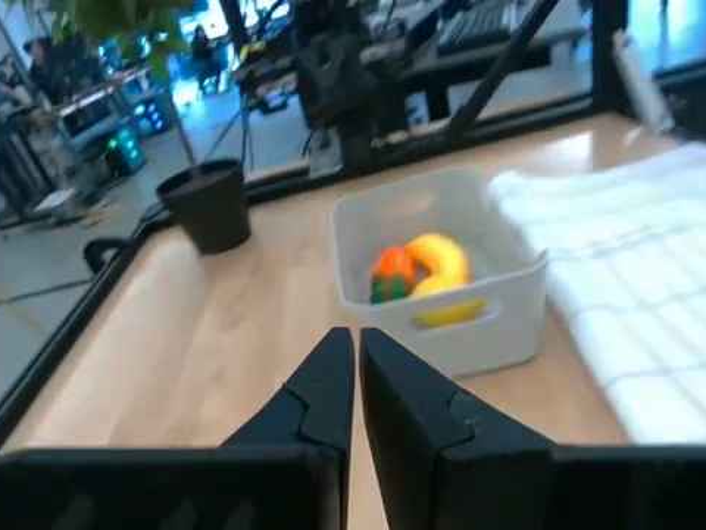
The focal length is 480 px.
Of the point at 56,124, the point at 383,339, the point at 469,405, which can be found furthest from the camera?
the point at 56,124

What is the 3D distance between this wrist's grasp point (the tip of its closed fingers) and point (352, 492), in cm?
21.4

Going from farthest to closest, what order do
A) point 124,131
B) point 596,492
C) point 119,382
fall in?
point 124,131, point 119,382, point 596,492

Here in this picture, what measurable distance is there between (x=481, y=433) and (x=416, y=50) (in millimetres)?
1187

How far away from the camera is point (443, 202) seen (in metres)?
0.476

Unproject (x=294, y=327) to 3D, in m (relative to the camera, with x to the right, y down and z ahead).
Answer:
(-0.056, 0.059, 0.448)

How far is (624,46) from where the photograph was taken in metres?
0.649

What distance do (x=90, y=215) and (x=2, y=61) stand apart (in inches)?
55.93

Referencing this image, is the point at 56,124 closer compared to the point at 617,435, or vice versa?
the point at 617,435

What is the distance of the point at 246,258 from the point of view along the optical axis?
59.5 cm

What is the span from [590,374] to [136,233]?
25.64 inches

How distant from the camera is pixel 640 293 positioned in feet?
1.188

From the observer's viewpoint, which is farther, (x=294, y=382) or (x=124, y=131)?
(x=124, y=131)

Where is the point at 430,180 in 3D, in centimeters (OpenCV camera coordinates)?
(7.3, -8.2, 46.8)

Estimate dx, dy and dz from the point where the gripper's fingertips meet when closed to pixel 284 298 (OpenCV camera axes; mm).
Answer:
(-73, 15, 386)

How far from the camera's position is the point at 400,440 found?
0.076 m

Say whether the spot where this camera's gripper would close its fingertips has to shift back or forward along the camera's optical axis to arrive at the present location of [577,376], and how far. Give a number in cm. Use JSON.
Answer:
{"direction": "forward", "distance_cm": 21.6}

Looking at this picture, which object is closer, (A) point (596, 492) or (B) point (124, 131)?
(A) point (596, 492)

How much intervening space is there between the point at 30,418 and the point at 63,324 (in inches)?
5.52

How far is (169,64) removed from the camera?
0.542 m

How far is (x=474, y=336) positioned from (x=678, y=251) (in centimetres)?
18.6

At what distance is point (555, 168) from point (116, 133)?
4627 mm

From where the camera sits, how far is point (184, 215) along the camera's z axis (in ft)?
1.939

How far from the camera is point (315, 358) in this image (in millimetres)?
88

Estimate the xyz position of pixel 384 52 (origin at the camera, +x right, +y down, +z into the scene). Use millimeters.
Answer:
(33, -229, 518)

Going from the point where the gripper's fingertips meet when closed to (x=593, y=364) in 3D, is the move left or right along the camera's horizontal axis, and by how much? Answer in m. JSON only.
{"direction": "right", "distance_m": 0.155}

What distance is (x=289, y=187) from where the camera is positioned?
73.9cm
